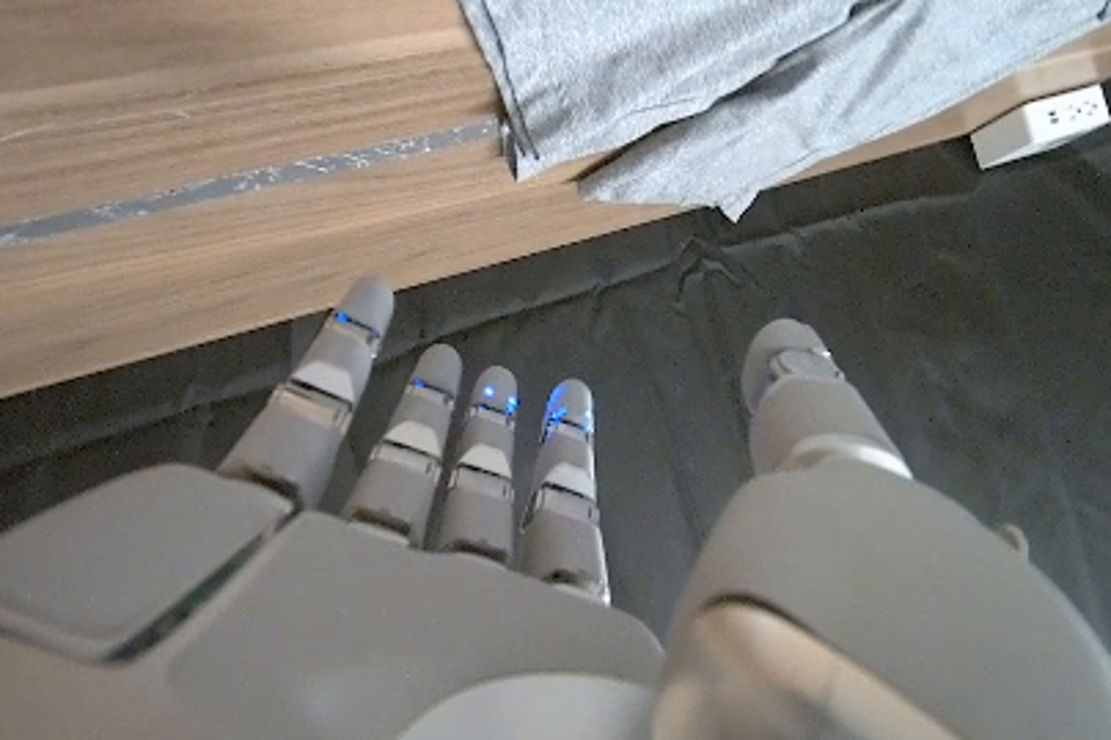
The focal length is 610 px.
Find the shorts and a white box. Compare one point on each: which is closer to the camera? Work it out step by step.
Shorts: pixel (820, 4), depth ~ 29.8 cm
White box: pixel (1051, 119), depth ~ 74.3 cm
Compare the depths: 29.8 < 74.3
Closer: shorts
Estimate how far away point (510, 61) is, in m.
0.258
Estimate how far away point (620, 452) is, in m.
0.614
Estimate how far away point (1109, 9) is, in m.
0.447
